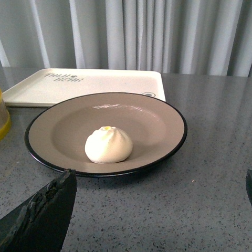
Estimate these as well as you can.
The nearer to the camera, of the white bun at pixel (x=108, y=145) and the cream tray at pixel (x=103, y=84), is the white bun.
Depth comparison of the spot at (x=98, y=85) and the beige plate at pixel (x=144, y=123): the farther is the spot at (x=98, y=85).
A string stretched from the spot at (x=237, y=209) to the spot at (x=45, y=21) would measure 29 inches.
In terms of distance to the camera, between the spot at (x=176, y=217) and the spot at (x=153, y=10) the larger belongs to the spot at (x=153, y=10).
